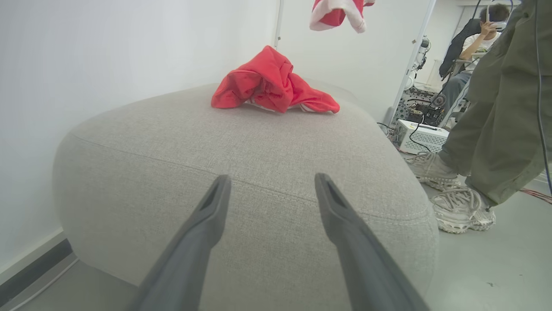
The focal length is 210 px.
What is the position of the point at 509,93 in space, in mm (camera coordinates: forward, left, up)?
(544, -637, 193)

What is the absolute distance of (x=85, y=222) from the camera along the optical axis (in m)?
0.280

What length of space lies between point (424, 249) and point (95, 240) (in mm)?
424

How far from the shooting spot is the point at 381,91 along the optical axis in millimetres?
1421

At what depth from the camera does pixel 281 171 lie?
24.5 centimetres

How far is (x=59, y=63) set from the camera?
35.7cm

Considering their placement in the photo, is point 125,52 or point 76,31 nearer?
point 76,31

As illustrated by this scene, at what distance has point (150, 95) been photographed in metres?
0.592

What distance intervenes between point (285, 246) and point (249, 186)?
74 millimetres

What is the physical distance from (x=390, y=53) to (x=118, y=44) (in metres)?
1.451

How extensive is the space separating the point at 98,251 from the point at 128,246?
0.234 ft

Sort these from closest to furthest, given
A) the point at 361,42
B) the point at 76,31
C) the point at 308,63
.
1. the point at 76,31
2. the point at 361,42
3. the point at 308,63

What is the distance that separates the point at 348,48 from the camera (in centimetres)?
138.9

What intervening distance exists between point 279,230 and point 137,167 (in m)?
0.183

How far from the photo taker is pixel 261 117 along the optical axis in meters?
0.343

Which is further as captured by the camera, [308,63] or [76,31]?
[308,63]

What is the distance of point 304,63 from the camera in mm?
1509

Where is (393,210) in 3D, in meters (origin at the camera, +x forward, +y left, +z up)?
(0.226, -0.125, -0.050)

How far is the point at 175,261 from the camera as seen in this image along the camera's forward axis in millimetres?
62

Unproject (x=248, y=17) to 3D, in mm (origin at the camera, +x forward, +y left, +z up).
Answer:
(1023, 144, 720)

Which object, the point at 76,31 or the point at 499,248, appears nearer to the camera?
the point at 76,31

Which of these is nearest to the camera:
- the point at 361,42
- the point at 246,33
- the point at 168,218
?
the point at 168,218

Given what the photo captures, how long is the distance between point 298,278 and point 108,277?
45.3cm
